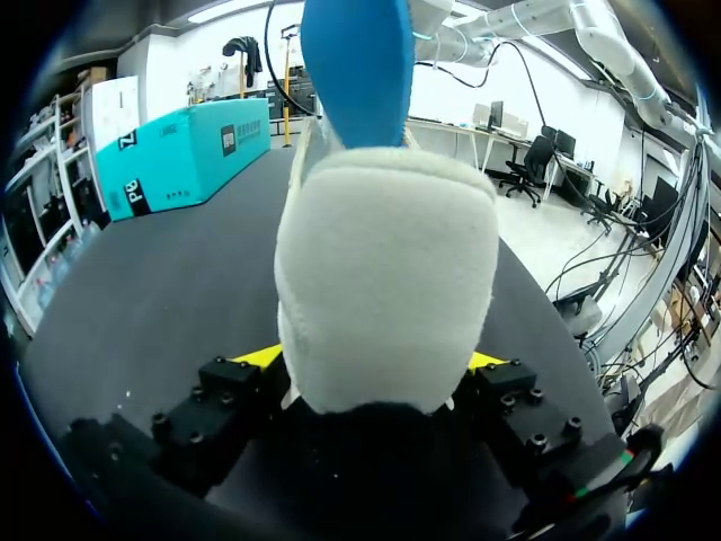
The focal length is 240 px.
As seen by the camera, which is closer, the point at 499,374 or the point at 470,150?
the point at 499,374

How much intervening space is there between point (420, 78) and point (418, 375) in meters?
3.313

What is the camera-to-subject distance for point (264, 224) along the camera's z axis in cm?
25.0

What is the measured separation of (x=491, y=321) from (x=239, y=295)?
19.5cm

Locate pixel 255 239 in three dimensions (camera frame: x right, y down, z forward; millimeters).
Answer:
(-115, -26, 227)

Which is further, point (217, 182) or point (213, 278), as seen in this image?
point (217, 182)

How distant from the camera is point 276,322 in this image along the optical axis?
0.151 metres

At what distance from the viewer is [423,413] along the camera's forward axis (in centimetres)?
6.5

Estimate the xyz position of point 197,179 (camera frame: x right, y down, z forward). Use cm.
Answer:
(-25.1, -12.7, 27.2)

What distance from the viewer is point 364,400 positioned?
0.064 metres

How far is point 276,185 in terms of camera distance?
0.351m

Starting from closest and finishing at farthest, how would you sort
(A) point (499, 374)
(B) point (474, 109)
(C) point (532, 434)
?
(C) point (532, 434), (A) point (499, 374), (B) point (474, 109)

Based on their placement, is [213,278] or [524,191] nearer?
[213,278]

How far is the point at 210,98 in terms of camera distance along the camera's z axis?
2.022 metres

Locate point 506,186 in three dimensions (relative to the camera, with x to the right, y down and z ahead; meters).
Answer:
(2.000, -1.115, 2.831)

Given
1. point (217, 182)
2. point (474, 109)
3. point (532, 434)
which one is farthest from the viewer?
point (474, 109)

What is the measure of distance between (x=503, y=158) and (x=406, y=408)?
12.354ft

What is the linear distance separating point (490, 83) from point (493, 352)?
3691 mm

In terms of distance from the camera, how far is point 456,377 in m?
0.060

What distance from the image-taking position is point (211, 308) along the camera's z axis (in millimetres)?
153

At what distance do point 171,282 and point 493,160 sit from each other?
3.714 m

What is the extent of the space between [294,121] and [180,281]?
8.808 feet

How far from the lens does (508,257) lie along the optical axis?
229 mm
